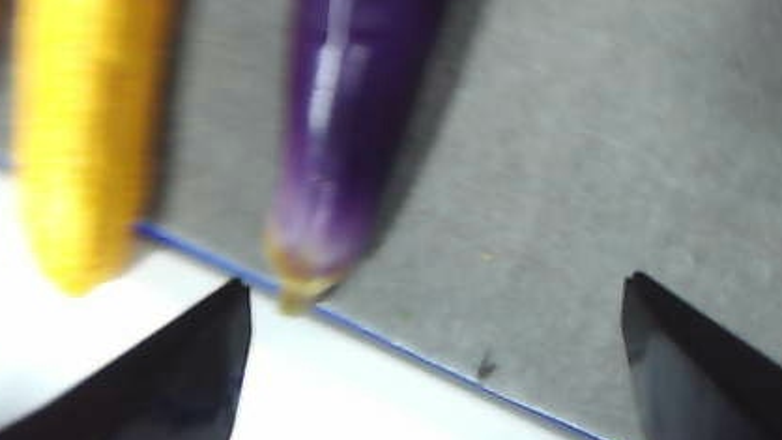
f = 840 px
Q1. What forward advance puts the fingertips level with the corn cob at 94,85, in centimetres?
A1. I'd say 14.5 cm.

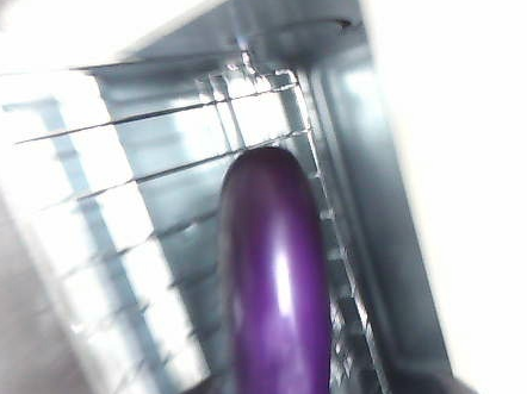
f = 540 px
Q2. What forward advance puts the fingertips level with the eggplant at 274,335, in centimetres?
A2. I'd say 8.8 cm.

